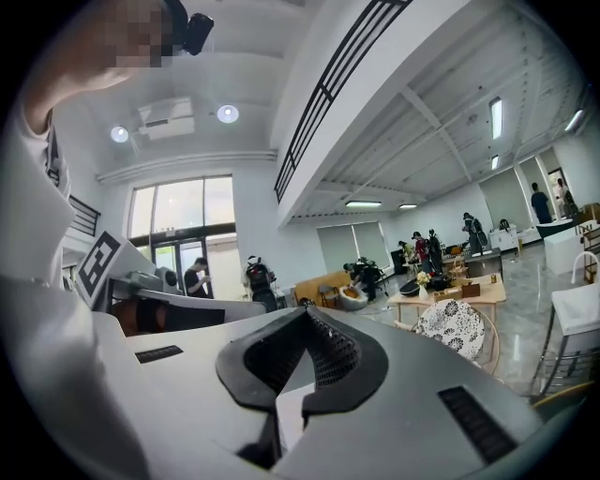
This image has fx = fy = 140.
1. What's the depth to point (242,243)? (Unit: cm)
356.2 centimetres
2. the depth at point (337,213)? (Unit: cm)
467.3 centimetres
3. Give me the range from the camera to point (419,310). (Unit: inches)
69.5 inches
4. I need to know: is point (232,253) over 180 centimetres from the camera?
yes
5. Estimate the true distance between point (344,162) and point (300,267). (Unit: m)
2.888 metres
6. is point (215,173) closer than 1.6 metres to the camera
no
